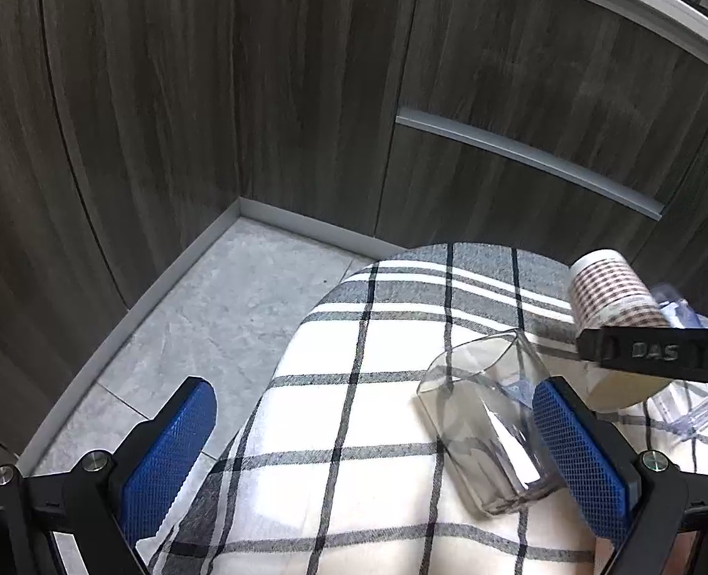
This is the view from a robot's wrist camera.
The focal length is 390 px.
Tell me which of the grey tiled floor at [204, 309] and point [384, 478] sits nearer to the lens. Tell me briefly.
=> Point [384, 478], I think.
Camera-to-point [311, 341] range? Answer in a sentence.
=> The camera is 25.7 cm from point [311, 341].
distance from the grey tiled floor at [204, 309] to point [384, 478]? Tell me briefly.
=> About 74.6 cm.
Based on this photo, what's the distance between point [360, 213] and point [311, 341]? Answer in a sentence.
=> It's about 66.3 cm.
